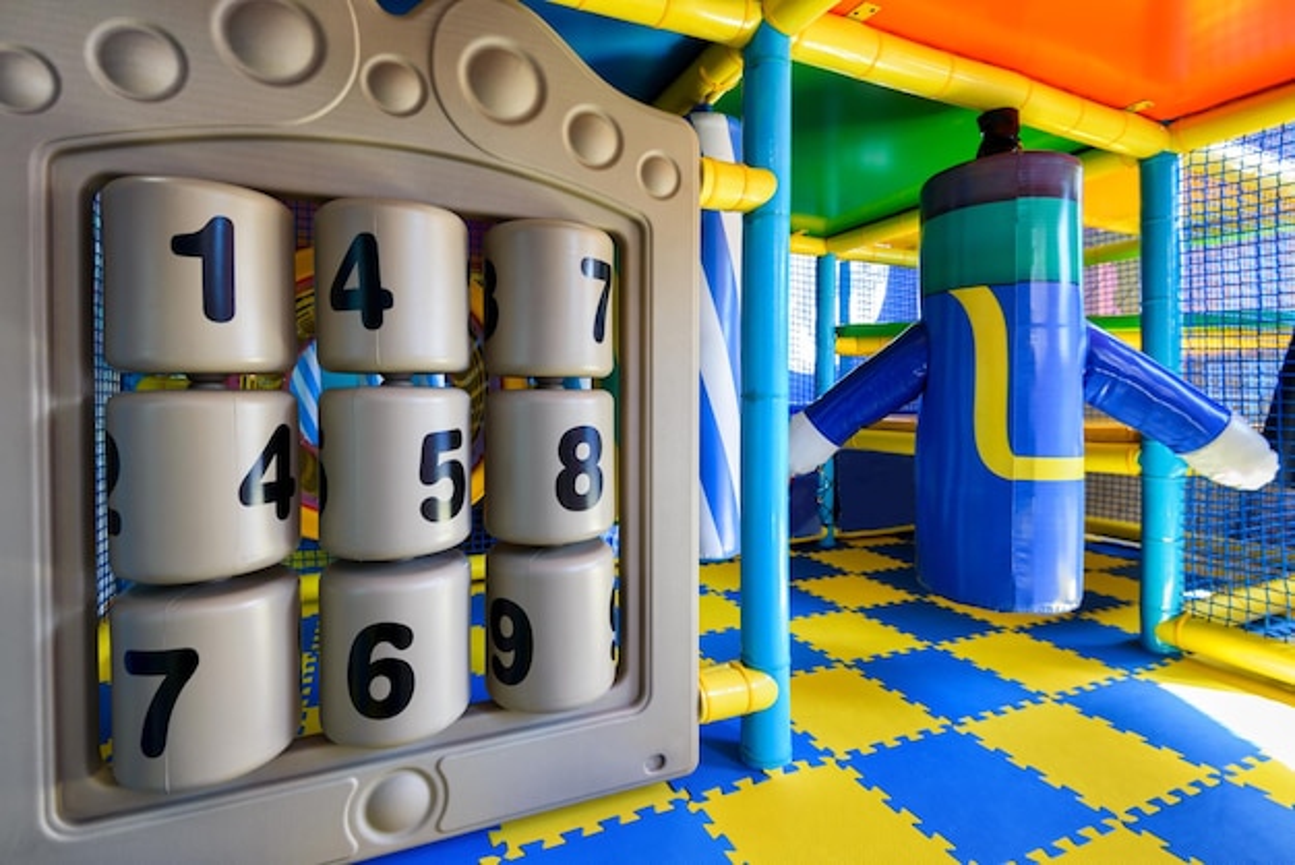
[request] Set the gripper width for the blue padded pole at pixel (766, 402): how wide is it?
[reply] 0.2 ft
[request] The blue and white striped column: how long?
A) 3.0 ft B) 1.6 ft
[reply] A
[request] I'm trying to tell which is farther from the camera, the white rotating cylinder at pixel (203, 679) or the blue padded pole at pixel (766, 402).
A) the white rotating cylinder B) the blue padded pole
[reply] B
